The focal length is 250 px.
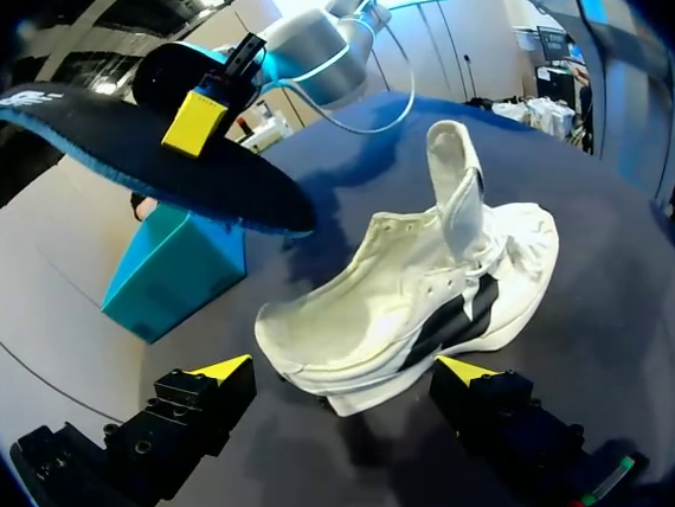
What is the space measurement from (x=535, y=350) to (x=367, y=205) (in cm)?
30.6

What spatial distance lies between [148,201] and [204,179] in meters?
1.655

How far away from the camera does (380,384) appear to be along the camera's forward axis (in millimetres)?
180

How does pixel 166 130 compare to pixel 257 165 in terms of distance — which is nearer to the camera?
pixel 166 130

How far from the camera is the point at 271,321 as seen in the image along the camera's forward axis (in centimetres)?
15.7

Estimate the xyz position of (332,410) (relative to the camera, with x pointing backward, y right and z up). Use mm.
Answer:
(-205, -6, -149)

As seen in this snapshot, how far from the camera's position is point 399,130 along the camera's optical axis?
0.534 m

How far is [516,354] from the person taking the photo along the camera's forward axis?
16.5 cm

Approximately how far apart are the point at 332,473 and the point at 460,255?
212 millimetres

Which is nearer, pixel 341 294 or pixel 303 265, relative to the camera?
pixel 341 294

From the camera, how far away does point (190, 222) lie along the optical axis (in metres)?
0.308

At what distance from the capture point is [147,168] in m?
0.069

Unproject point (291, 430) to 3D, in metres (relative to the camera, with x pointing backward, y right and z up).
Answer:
(-0.203, -0.047, -0.177)

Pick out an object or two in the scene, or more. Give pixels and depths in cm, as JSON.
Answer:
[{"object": "insole", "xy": [147, 154], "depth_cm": 7.5}]

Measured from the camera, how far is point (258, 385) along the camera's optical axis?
0.253m

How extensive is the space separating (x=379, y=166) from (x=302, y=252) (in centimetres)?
22.4

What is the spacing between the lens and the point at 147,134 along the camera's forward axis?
83 millimetres

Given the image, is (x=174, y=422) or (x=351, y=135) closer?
(x=174, y=422)
